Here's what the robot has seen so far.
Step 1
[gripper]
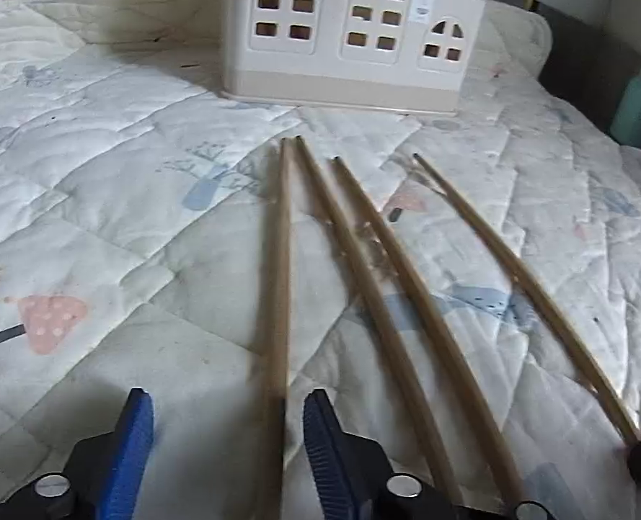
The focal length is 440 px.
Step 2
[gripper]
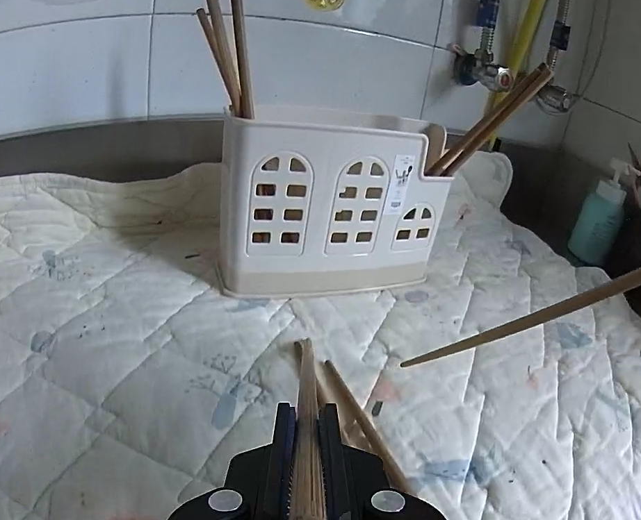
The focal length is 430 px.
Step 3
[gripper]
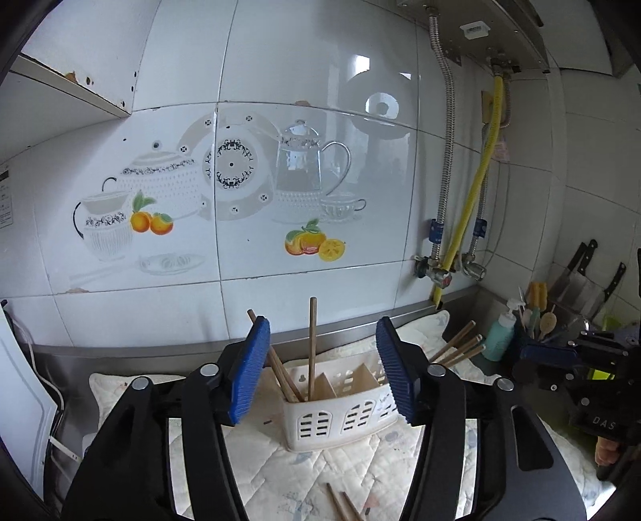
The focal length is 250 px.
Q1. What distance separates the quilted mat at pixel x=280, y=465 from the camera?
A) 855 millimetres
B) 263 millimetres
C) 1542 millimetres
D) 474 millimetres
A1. B

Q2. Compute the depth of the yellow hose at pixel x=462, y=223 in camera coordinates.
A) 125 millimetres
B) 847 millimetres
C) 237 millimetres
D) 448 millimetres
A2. D

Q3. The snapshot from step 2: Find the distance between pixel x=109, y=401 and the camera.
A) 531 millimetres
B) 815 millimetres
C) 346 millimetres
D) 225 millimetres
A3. D

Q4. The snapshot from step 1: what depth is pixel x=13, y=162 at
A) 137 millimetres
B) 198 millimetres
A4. B

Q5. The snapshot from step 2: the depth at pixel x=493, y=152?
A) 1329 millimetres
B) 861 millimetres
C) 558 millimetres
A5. C

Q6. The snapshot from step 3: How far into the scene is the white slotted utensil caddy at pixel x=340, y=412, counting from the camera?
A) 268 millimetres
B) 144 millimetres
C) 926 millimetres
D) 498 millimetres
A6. A

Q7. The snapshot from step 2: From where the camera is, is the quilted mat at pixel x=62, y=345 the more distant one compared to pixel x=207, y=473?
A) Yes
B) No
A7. A

